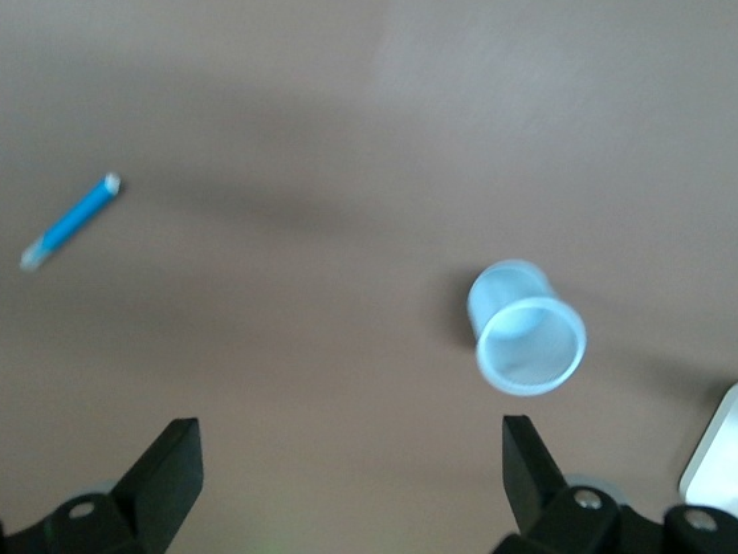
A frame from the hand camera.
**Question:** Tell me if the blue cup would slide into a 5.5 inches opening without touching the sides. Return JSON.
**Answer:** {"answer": true}

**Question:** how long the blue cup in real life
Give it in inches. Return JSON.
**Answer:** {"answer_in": 4.8}

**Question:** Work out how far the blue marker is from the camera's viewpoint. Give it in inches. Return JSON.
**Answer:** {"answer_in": 19.2}

